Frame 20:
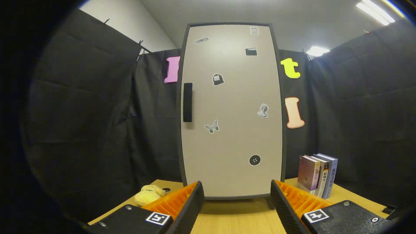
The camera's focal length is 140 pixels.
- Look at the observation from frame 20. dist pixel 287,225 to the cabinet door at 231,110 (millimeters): 419
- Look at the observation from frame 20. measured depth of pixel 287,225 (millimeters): 65
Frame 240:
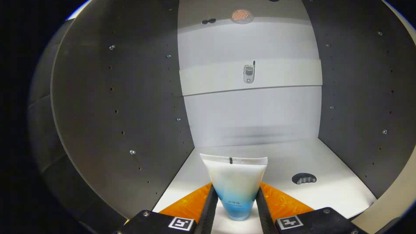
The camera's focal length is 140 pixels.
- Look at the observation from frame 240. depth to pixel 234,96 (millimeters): 322
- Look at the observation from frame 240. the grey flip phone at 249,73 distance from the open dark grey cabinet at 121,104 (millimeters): 262
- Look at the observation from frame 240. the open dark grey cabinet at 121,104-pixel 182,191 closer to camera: open dark grey cabinet at 121,104
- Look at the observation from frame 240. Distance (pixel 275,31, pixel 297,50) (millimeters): 76
